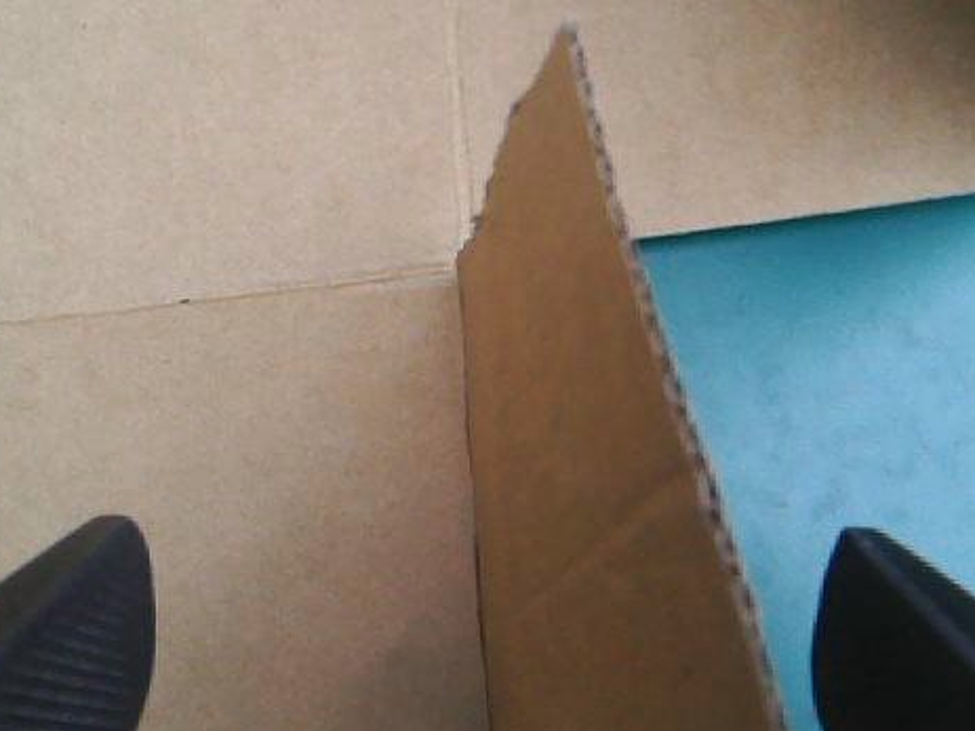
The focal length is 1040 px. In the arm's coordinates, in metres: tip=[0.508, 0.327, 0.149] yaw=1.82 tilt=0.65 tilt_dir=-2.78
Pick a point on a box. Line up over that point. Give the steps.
Box: pixel (154, 133)
Spot straight below the gripper: (496, 601)
Offset right in the picture ≈ -0.065 m
Offset up in the picture ≈ 0.082 m
Picture right, in the arm's axes = (cos(yaw), sin(yaw)) = (cos(1.82), sin(1.82)) = (-0.247, 0.969)
Picture up, in the arm's axes = (-sin(yaw), cos(yaw)) = (-0.969, -0.247)
Move = offset right × picture right + offset up × picture up = -0.065 × (-0.247, 0.969) + 0.082 × (-0.969, -0.247) = (-0.063, -0.083) m
Target = tip + move = (0.508, 0.327) + (-0.063, -0.083) = (0.445, 0.244) m
Distance to move = √((-0.063)² + (-0.083)²) = 0.104 m
Lined up before moving (within 0.02 m)? 0.104 ≥ 0.02, so no
